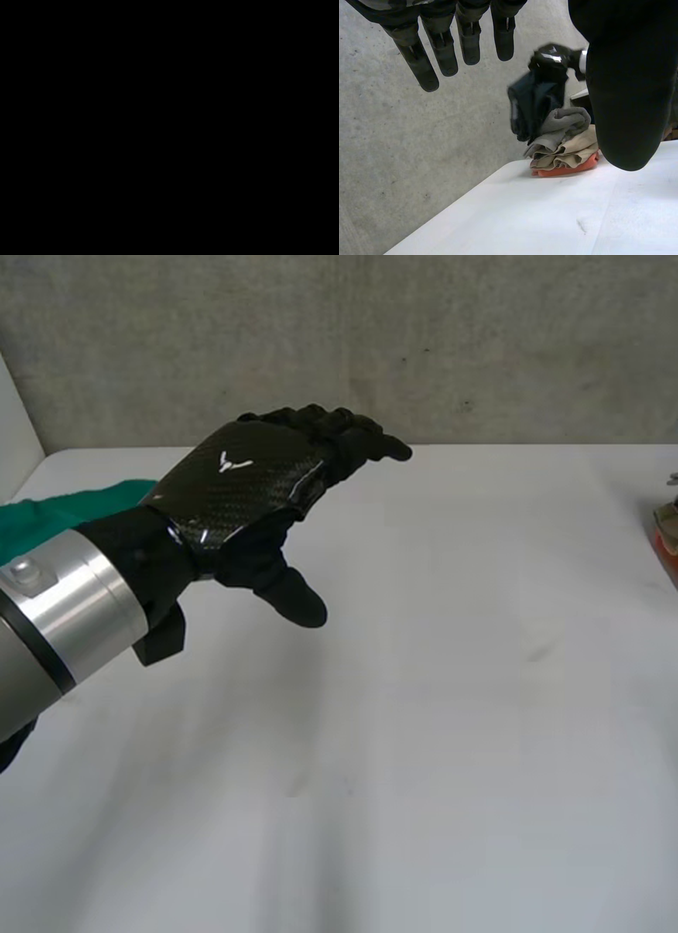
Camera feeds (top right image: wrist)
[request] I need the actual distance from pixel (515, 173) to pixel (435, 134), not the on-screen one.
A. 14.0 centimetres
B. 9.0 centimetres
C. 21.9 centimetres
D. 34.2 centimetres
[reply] D.
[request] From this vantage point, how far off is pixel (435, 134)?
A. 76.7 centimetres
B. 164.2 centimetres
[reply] A.
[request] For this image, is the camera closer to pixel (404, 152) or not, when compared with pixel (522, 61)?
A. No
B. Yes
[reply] B.
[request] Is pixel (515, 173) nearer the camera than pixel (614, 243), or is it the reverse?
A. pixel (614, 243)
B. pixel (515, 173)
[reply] A.
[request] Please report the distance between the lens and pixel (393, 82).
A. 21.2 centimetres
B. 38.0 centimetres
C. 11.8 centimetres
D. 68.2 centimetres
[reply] D.
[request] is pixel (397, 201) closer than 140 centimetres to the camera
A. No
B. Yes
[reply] B.
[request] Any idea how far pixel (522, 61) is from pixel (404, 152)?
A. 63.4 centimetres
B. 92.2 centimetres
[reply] B.
